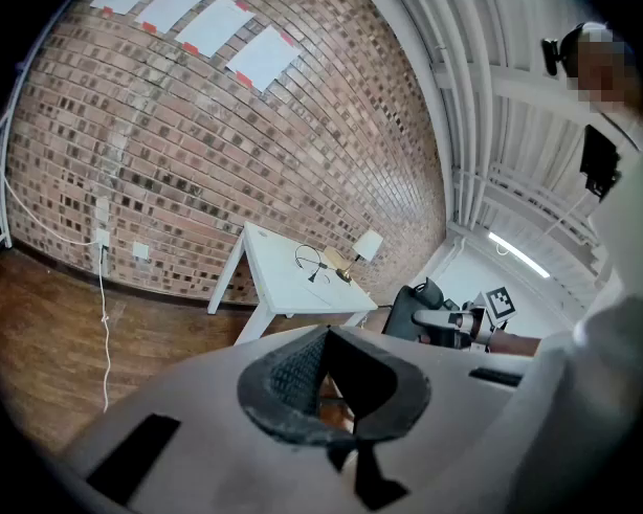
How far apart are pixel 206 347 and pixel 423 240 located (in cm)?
318.5

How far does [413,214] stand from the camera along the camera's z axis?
177.4 cm

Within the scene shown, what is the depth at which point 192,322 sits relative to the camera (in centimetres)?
86.5

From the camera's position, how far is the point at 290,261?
31.03 inches

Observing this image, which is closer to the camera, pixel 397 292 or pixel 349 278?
pixel 349 278

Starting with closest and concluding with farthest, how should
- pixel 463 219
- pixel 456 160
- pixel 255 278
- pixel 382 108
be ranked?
1. pixel 255 278
2. pixel 382 108
3. pixel 456 160
4. pixel 463 219

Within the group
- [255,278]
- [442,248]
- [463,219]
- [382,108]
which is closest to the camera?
[255,278]

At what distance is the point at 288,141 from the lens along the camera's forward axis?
0.690m

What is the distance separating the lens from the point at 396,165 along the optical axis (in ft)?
3.792

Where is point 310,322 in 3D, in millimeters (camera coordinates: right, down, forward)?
(-123, 728, 1676)

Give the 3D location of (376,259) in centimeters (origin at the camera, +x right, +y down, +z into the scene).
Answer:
(69.0, 2.9, 192.2)

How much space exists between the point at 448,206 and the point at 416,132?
1.988 metres

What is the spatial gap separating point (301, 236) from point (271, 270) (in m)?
0.547

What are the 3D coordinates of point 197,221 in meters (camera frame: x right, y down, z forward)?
(-0.645, -0.178, 0.692)

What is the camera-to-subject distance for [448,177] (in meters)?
1.755

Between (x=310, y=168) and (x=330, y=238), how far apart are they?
583 mm

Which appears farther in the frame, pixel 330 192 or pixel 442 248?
pixel 442 248

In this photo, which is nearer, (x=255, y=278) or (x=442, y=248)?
(x=255, y=278)

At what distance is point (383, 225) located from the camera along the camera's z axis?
5.148 ft

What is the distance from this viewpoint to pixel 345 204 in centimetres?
114.2

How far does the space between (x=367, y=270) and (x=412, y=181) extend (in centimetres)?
116.7

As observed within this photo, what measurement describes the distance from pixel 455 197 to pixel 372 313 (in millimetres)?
2787

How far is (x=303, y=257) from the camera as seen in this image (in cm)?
94.4
